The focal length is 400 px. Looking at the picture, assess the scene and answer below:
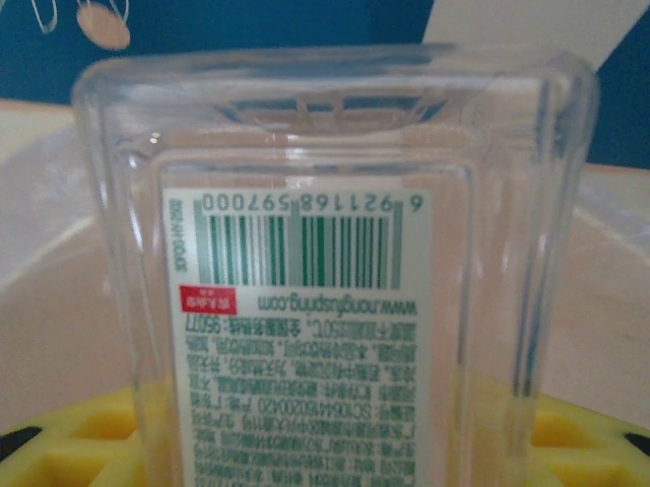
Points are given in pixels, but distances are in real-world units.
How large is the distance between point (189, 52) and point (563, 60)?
264 millimetres

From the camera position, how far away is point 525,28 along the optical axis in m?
0.253

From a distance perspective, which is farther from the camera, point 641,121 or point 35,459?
point 641,121

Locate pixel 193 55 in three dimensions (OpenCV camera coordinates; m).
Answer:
(-0.097, -0.142, 0.298)

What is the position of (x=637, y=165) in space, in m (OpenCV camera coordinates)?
(0.282, -0.070, 0.355)

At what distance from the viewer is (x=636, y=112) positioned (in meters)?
0.302

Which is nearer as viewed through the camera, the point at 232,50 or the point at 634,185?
the point at 232,50

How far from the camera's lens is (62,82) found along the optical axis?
339mm

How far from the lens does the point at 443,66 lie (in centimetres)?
25.5

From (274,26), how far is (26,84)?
0.238 metres

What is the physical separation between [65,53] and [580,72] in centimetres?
38.1

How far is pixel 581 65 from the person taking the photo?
0.879ft

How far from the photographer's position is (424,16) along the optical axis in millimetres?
253

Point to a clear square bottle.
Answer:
[315,254]

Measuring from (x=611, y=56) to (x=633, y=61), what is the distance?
0.015 metres

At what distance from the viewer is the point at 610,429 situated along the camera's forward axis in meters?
0.064

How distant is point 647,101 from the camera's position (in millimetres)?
293

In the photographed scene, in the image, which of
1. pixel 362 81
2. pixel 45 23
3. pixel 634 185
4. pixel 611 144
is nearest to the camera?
pixel 362 81
